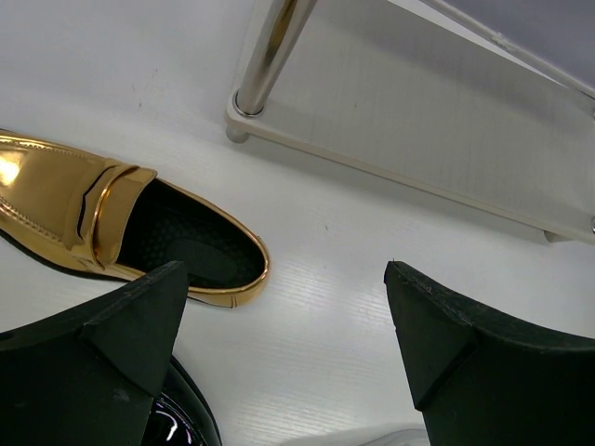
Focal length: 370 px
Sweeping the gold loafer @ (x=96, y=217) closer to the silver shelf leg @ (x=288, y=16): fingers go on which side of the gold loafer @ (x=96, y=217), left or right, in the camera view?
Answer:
left
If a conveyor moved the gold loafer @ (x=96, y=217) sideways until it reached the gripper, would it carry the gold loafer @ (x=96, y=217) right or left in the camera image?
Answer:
right
